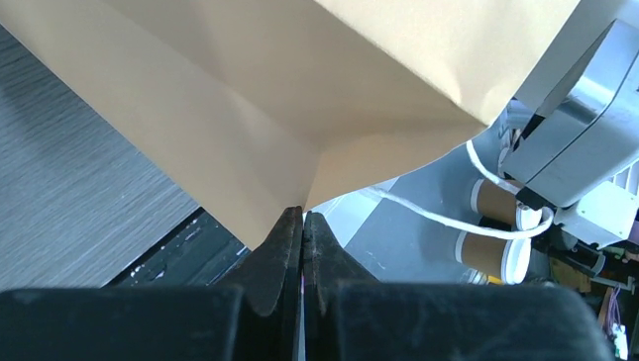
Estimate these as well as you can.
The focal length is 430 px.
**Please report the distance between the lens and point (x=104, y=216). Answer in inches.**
About 11.7 in.

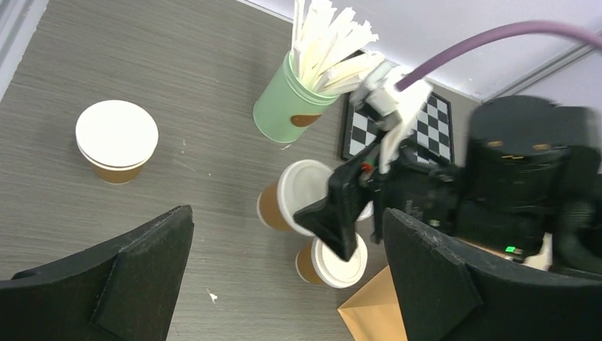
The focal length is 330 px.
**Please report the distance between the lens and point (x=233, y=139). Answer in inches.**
About 22.9 in.

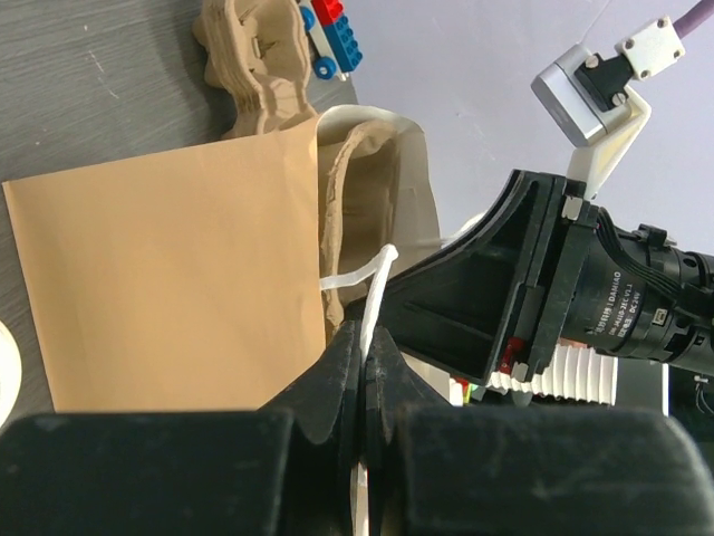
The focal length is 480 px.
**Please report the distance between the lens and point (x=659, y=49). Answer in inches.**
About 7.4 in.

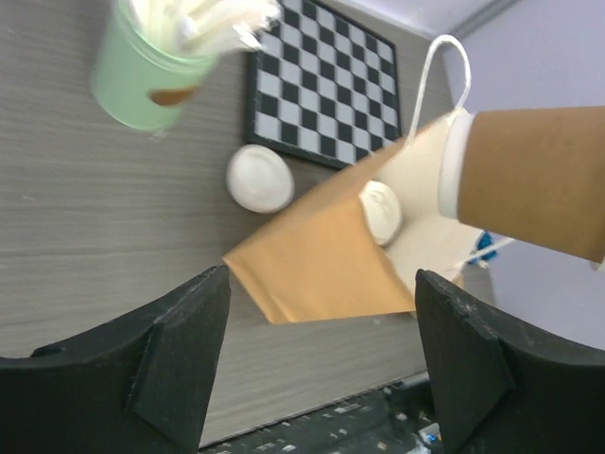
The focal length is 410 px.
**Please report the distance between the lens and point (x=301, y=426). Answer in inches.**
About 21.2 in.

